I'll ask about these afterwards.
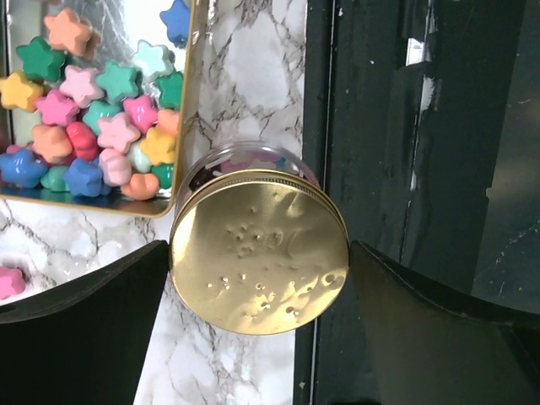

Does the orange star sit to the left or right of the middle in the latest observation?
left
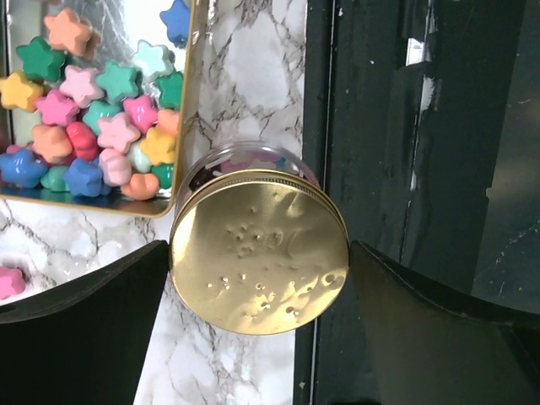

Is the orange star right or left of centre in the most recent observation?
left
